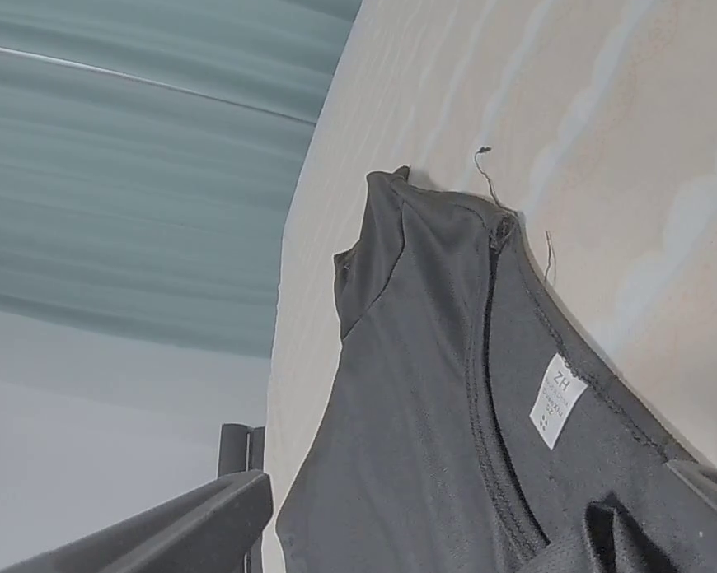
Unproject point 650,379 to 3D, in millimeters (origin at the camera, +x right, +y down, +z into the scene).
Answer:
(87, 30, 108)

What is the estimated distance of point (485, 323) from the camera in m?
0.198

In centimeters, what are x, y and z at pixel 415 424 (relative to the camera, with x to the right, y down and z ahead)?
(3.3, 8.4, 25.1)

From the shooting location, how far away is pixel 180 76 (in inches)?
58.11

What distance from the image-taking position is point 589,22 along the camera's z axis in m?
0.152

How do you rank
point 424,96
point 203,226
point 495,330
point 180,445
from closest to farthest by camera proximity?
point 495,330
point 424,96
point 203,226
point 180,445

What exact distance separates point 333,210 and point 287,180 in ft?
4.090

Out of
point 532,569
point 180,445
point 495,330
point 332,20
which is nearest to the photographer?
point 532,569

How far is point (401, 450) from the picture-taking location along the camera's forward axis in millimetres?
263

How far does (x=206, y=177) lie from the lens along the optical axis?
179.8cm

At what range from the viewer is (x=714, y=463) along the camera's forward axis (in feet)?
0.270

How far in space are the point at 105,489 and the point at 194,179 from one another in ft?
5.510

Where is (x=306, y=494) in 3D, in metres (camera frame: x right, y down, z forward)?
(-0.068, 0.246, 0.491)

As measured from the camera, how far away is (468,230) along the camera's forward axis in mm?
225

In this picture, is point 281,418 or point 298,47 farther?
point 298,47

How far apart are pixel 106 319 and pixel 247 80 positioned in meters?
1.682

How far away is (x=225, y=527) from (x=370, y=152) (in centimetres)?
46.7

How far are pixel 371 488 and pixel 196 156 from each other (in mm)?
1719

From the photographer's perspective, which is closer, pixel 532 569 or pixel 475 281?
pixel 532 569

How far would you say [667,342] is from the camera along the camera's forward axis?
0.104 metres

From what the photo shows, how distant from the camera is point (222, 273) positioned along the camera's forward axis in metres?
2.233

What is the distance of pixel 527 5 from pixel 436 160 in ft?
0.406

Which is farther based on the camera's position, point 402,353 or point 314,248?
point 314,248
